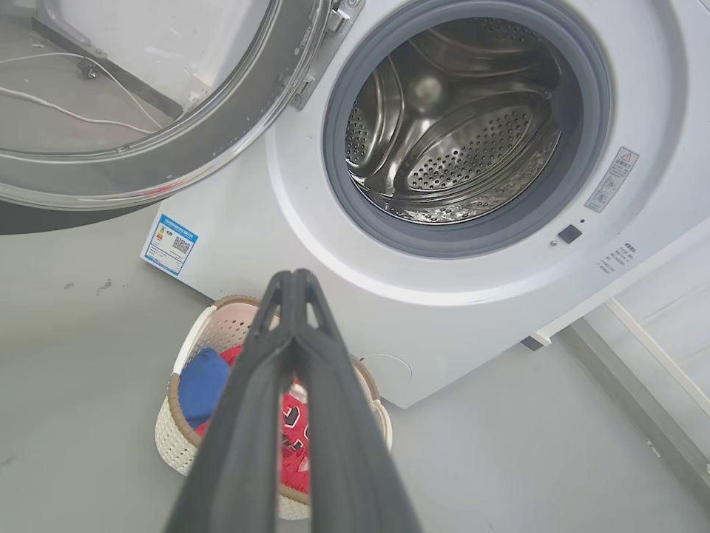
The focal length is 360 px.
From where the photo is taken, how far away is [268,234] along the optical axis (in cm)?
56.0

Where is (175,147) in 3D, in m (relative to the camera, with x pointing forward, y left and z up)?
(0.310, 0.164, 0.108)

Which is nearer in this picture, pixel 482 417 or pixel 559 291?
pixel 559 291

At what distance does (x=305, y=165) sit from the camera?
51.1 cm

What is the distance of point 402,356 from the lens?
0.690m

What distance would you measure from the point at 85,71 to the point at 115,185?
3.364ft

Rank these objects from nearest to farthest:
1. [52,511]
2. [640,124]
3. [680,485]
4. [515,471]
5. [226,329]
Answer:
[52,511]
[640,124]
[226,329]
[515,471]
[680,485]

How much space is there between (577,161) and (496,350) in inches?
13.00

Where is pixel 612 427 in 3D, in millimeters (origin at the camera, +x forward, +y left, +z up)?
(1394, -917, -576)

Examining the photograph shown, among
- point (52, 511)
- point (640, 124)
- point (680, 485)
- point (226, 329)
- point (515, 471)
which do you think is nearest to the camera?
point (52, 511)

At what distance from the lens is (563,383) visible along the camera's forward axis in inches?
55.35

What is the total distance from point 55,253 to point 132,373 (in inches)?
10.13

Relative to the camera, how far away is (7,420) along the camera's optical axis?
1.265 feet

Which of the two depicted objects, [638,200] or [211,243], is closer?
[638,200]

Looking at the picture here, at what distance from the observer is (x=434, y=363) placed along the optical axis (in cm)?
69.3

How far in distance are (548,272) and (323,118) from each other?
0.398 metres

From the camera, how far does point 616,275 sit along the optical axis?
55.2 cm

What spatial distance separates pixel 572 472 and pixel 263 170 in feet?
3.756

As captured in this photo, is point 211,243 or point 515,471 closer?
point 211,243

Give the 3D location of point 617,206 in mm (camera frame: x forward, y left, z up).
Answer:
(510, -343, 80)

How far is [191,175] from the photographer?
0.291 m

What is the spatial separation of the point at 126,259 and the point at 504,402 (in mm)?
1043

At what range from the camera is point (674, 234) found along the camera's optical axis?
507mm
